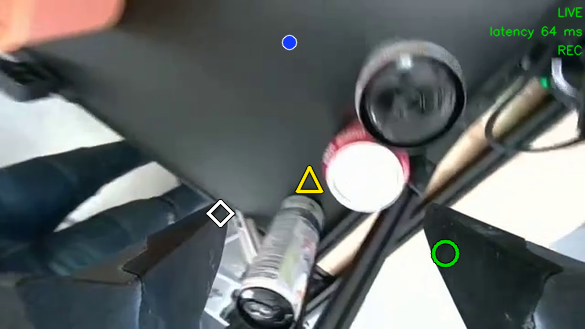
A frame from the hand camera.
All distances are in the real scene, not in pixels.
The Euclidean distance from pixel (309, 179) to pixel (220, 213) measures 27.5 cm.
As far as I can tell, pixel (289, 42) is 30.5 cm from the camera.
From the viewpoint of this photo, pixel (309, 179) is 36.9 cm away.
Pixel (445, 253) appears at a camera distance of 9.0 cm.
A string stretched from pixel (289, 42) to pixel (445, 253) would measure 27.0 cm.
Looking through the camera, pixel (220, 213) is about 9.8 cm away.
